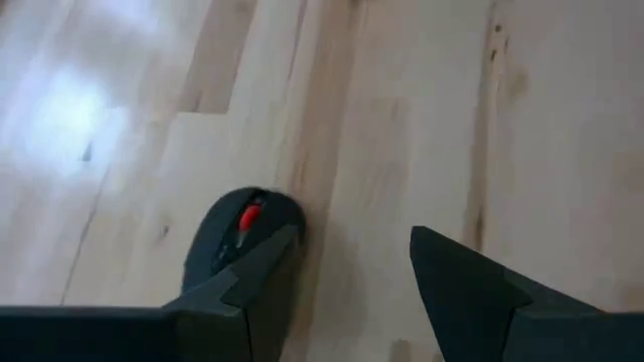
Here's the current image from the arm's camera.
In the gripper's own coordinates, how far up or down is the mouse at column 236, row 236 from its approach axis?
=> The gripper should go 2.9 centimetres down.
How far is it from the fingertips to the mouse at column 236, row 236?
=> Something like 8.3 centimetres.
